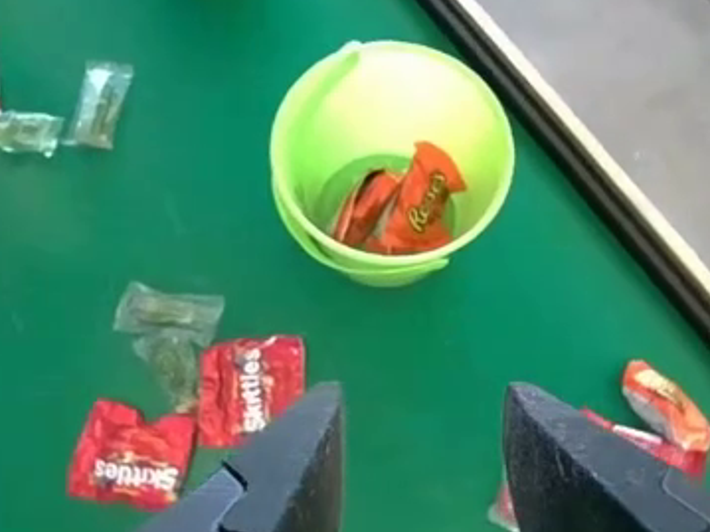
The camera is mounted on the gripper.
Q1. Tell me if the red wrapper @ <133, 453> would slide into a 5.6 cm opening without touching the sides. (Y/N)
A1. N.

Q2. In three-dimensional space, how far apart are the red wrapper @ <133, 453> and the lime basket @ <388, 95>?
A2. Roughly 30.1 cm in a straight line.

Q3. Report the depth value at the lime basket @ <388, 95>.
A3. About 44.1 cm from the camera.

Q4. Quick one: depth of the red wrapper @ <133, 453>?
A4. Looks like 44.1 cm.

